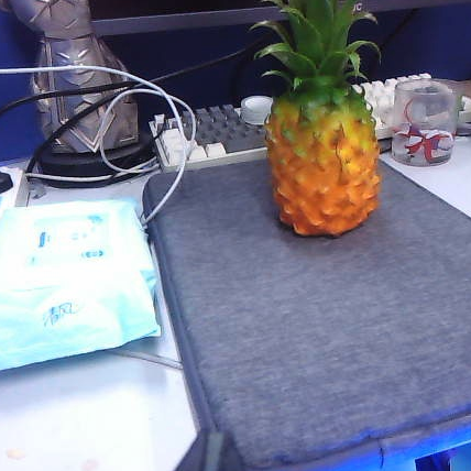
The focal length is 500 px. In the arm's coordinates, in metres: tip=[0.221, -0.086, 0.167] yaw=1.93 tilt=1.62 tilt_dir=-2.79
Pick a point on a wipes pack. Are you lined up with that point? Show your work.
Wipes pack: pixel (56, 280)
Where the gripper would land if lowered straight down: below the image
Error right in the image ≈ -0.142 m
Error up in the image ≈ 0.220 m
Image right, in the arm's axes = (cos(yaw), sin(yaw)) = (cos(1.93), sin(1.93)) = (-0.352, 0.936)
Image up, in the arm's axes = (-sin(yaw), cos(yaw)) = (-0.936, -0.352)
Move = error right × image right + error up × image up = -0.142 × (-0.352, 0.936) + 0.220 × (-0.936, -0.352) = (-0.156, -0.210) m
New position = tip + move = (0.221, -0.086) + (-0.156, -0.210) = (0.065, -0.296) m
Length of the move = √((-0.156)² + (-0.210)²) = 0.262 m
Lined up (within 0.02 m)? 0.262 ≥ 0.02, so no
